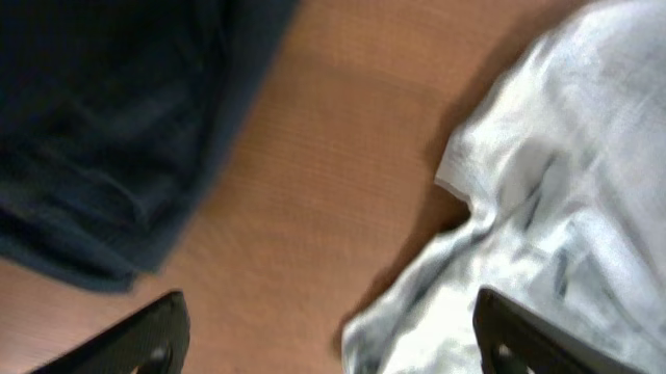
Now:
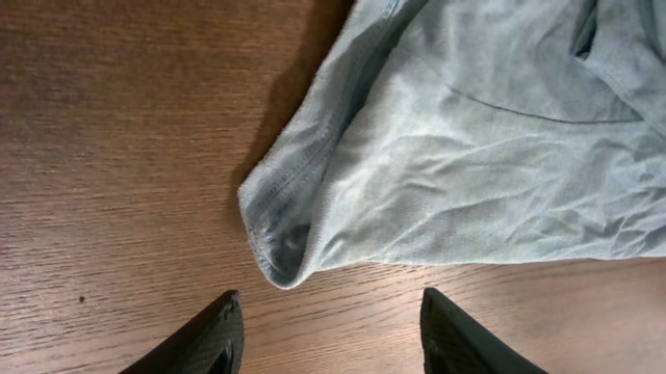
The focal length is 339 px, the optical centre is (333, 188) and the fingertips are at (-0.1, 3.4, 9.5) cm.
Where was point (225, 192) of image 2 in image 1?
[336, 324]
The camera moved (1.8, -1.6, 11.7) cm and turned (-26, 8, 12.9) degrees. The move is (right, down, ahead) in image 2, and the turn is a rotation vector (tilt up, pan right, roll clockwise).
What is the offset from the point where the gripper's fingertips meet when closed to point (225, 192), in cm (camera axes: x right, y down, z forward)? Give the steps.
Same point in image 1: (336, 324)
Lens distortion: small
Corrected for the turn = (336, 324) rotated by (26, -8, -12.9) degrees = (301, 166)
Disparity in x = 301 - 225 = 76 px
Pixels from centre = 301 - 333 = -32 px
Depth = (focal length * move right - pixels from centre * move ahead) / disparity = (339 * 1.8 - (-32) * 11.7) / 76 = (610.2 - (-374.4)) / 76 = 984.6 / 76 = 13.0 cm
Right of the camera = (x - centre x) * depth / focal length = (225 - 333) * 13.0 / 339 = -4.1 cm
Down from the camera = (y - centre y) * depth / focal length = (192 - 188) * 13.0 / 339 = 0.2 cm
From the fingertips = (right, down, depth) - fingertips = (-4.1, 0.2, 13.0) - (-0.1, 3.4, 9.5) = (-4.0, -3.2, 3.5) cm
Between the fingers? no
